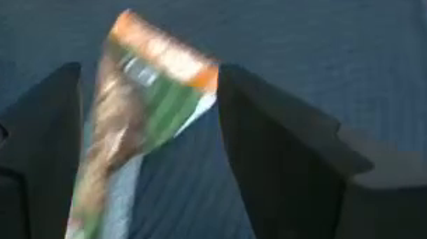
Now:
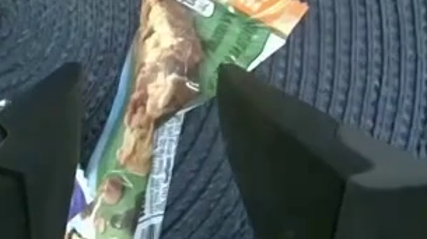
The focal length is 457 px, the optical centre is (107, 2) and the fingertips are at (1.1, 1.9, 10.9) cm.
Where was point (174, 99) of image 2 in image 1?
[123, 150]
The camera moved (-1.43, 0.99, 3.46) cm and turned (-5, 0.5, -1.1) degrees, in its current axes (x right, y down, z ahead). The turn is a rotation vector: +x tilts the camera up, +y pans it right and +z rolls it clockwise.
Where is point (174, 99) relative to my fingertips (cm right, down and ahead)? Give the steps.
Match in image 1: (123, 150)
Lens distortion: small
With the camera's turn undone = (123, 150) rotated by (5, -0.5, 1.1) degrees = (116, 107)
Shift in x = 116 - 174 = -58 px
Pixels from centre = 116 - 107 = 9 px
Depth = (focal length * move right - pixels from centre * move ahead) / shift = (457 * (-1.43) - 9 * 3.46) / (-58) = (-653.51 - 31.14) / (-58) = -684.65 / (-58) = 11.8 cm
Right of the camera = (x - centre x) * depth / focal length = (174 - 107) * 11.8 / 457 = 1.7 cm
Down from the camera = (y - centre y) * depth / focal length = (99 - 2) * 11.8 / 457 = 2.5 cm
From the fingertips = (right, down, depth) - fingertips = (1.7, 2.5, 11.8) - (1.1, 1.9, 10.9) = (0.6, 0.6, 0.9) cm
Between the fingers? maybe
